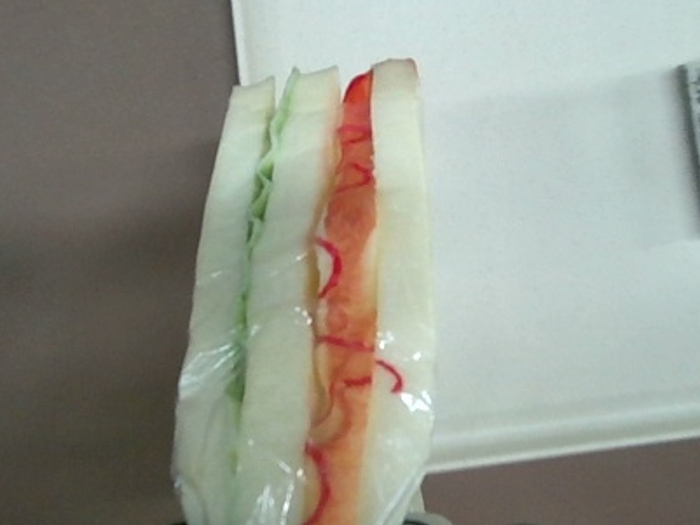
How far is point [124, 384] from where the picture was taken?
29.2 centimeters.
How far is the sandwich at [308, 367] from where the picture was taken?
11.6 centimeters.
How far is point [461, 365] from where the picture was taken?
29.5 centimeters.
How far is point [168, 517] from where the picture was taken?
30.2 centimeters.
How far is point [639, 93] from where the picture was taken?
28.0 centimeters.
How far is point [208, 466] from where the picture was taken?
11.4 centimeters.
